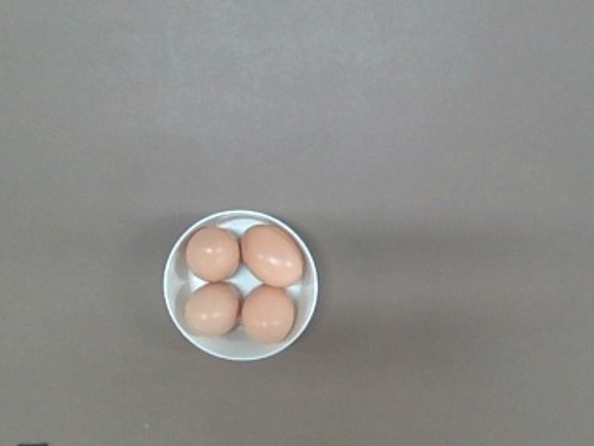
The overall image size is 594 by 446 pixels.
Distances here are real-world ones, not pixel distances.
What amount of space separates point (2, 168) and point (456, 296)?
396mm

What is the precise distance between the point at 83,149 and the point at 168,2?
0.453 feet

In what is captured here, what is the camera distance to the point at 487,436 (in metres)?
0.59

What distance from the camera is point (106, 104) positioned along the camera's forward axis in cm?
54.6

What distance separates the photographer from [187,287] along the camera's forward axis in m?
0.54

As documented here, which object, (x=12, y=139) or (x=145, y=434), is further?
(x=145, y=434)

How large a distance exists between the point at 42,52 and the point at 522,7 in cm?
38.8

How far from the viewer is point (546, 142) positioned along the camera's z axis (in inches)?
21.55

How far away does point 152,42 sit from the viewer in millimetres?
538

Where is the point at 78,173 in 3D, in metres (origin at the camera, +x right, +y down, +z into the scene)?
(-0.181, -0.041, 0.554)

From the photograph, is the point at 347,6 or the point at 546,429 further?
the point at 546,429

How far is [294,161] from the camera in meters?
0.55

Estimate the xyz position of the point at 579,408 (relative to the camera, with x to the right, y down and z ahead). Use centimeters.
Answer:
(24.7, 16.3, 58.2)

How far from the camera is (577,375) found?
0.58 metres

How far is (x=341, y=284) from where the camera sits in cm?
56.7

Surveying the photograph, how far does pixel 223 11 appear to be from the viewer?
534 mm

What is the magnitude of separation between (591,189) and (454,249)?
0.12m

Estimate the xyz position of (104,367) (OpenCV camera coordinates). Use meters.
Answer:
(-0.167, 0.125, 0.580)

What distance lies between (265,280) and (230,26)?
0.20 metres

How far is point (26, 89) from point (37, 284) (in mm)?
164

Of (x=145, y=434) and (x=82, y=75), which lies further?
(x=145, y=434)
